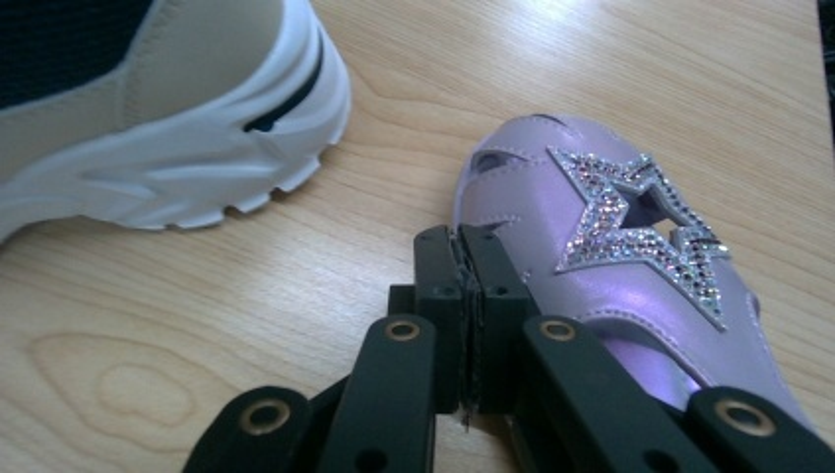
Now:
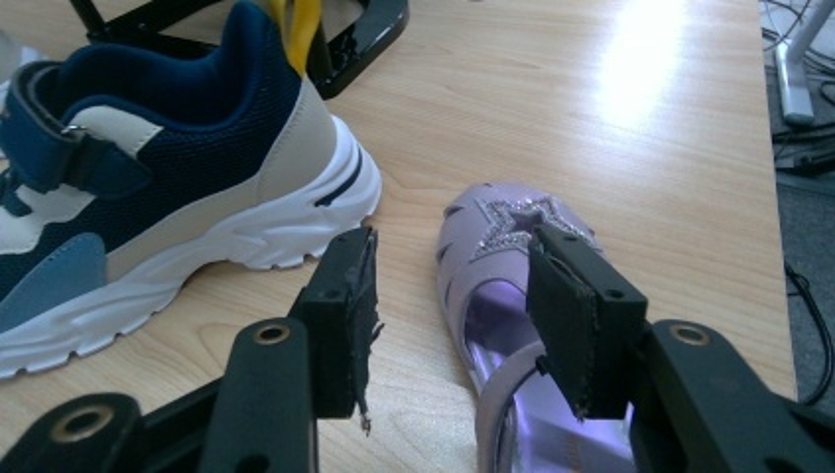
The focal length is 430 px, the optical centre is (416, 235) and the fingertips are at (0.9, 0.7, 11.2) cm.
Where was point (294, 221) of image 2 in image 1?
[205, 158]
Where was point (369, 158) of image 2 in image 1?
[331, 46]
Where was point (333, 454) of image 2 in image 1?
out of view
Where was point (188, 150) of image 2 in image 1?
out of view
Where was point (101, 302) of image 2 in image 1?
out of view
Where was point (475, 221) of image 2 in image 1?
[553, 192]
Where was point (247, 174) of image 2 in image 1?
[96, 68]
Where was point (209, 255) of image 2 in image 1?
[38, 210]
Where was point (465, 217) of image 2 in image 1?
[528, 179]
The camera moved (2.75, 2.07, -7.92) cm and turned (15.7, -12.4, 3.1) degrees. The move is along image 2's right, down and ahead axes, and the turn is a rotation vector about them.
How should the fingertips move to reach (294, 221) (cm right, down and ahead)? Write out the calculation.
Same point in image 1: (205, 158)
Lens distortion: small
Corrected for the turn = (205, 158) rotated by (-15.7, 12.4, -3.1) degrees = (312, 287)
Disparity in y = 287 - 221 = 66 px
Pixels from centre = 287 - 235 = 52 px
Depth = (focal length · move down - pixels from centre · move ahead) / disparity = (430 · 2.07 - 52 · (-7.92)) / 66 = (890.1 - (-411.84)) / 66 = 1301.94 / 66 = 19.7 cm
Right of the camera = (x - centre x) · depth / focal length = (294 - 416) · 19.7 / 430 = -5.6 cm
Down from the camera = (y - centre y) · depth / focal length = (221 - 235) · 19.7 / 430 = -0.6 cm
Offset = (right, down, depth) - fingertips = (-5.6, -0.6, 19.7) - (0.9, 0.7, 11.2) = (-6.5, -1.3, 8.5) cm
Between the fingers? no
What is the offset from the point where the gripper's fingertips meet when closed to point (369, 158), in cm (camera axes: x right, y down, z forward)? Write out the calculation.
Same point in image 1: (331, 46)
Lens distortion: small
Corrected for the turn = (331, 46) rotated by (-15.7, 12.4, -3.1) degrees = (422, 179)
Disparity in x = 422 - 369 = 53 px
Pixels from centre = 422 - 416 = 6 px
Depth = (focal length · move right - pixels from centre · move ahead) / disparity = (430 · 2.75 - 6 · (-7.92)) / 53 = (1182.5 - (-47.52)) / 53 = 1230.02 / 53 = 23.2 cm
Right of the camera = (x - centre x) · depth / focal length = (369 - 416) · 23.2 / 430 = -2.5 cm
Down from the camera = (y - centre y) · depth / focal length = (158 - 235) · 23.2 / 430 = -4.2 cm
Offset = (right, down, depth) - fingertips = (-2.5, -4.2, 23.2) - (0.9, 0.7, 11.2) = (-3.4, -4.9, 12.0) cm
Between the fingers? no
